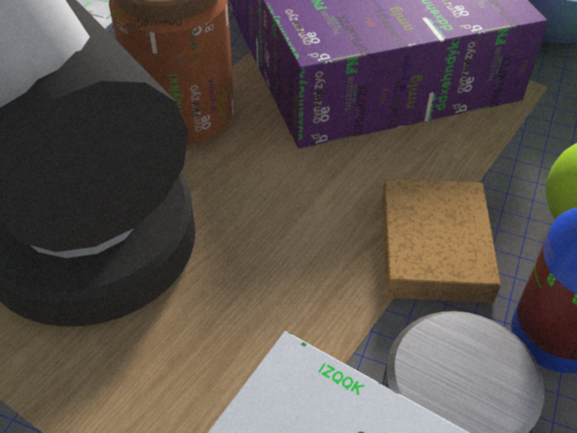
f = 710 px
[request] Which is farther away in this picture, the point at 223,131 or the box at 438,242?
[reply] In terms of distance to the camera, between the point at 223,131 and the box at 438,242 the larger belongs to the point at 223,131.
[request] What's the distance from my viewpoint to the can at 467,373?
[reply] The range from the camera to the can at 467,373 is 38.4 cm.
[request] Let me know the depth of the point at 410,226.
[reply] As far as I can tell, the point at 410,226 is 47.3 cm from the camera.
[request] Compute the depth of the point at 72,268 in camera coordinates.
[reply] The point at 72,268 appears at a camera distance of 42.9 cm.
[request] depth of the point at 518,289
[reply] The range from the camera to the point at 518,289 is 46.5 cm.
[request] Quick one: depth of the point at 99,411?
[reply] The point at 99,411 has a depth from the camera of 40.5 cm.
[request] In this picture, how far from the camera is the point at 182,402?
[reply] Seen from the camera, the point at 182,402 lies at a depth of 40.9 cm.
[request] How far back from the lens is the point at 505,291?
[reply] Relative to the camera, the point at 505,291 sits at a depth of 46.4 cm.
